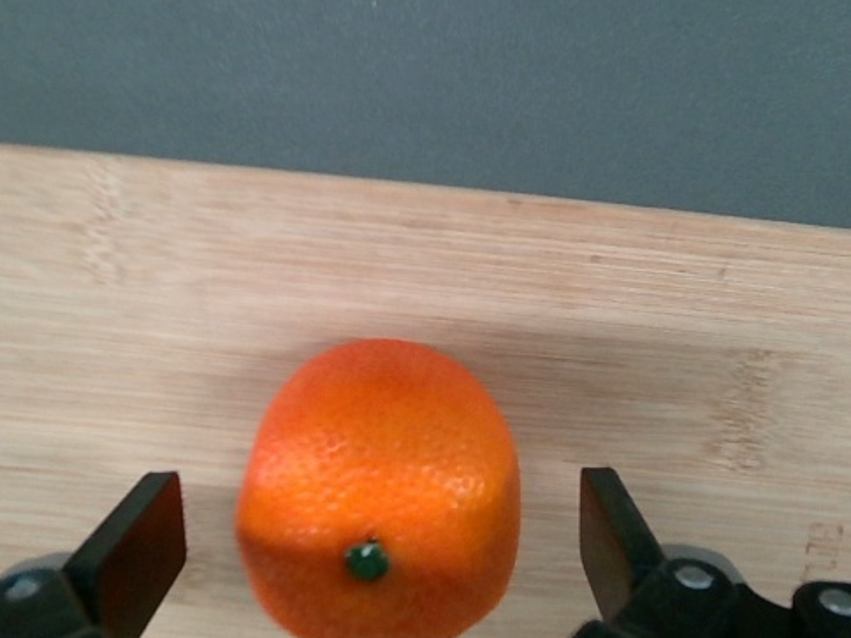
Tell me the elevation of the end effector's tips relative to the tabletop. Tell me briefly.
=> The tool tip's height over the tabletop is 0.043 meters.
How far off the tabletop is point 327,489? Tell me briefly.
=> Relative to the tabletop, the height of point 327,489 is 0.071 meters.
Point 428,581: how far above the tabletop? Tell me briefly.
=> Measured up from the tabletop, point 428,581 is at 0.073 meters.
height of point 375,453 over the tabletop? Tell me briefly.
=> Relative to the tabletop, the height of point 375,453 is 0.069 meters.
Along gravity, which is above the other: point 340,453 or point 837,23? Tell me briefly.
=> Of point 340,453 and point 837,23, point 340,453 is higher.
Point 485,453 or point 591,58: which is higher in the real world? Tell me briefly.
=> The one that's higher is point 485,453.
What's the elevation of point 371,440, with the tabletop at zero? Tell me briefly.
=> Relative to the tabletop, the height of point 371,440 is 0.067 meters.
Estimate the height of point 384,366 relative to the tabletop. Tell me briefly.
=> Measured up from the tabletop, point 384,366 is at 0.048 meters.
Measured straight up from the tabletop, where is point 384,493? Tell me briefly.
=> Relative to the tabletop, the height of point 384,493 is 0.072 meters.
